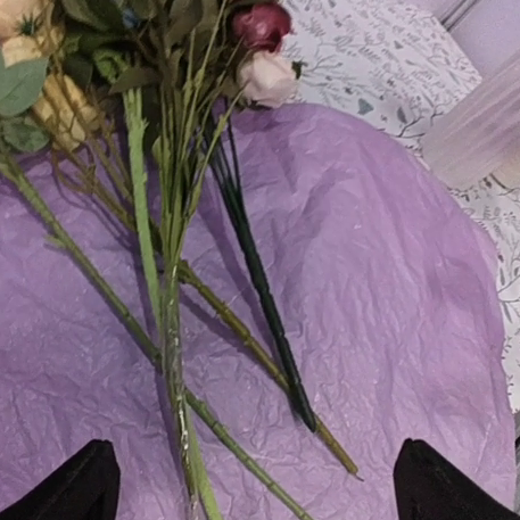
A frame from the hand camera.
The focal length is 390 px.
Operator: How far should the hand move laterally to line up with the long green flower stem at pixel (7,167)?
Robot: Left: 14.2 cm.
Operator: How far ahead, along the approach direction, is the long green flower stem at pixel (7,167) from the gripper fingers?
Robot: Around 12.8 cm.
